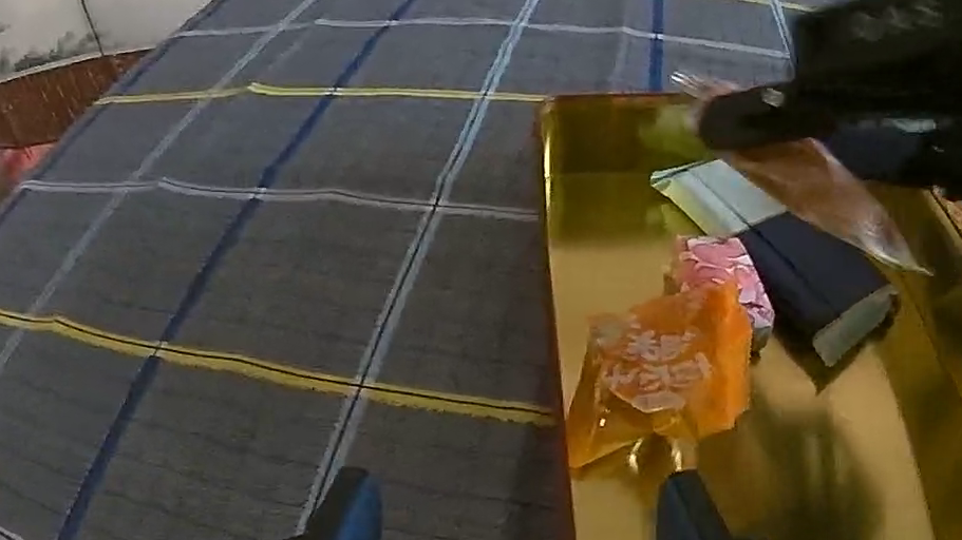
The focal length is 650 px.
> So how far away from us is the orange foil snack bag at x=665, y=368 in this picture?
Maybe 8.8 inches.
> The orange foil snack bag at x=665, y=368 less wide than 3 inches? Answer yes or no.
yes
> From this vantage point, how far off is the gold tray?
Around 8.8 inches.
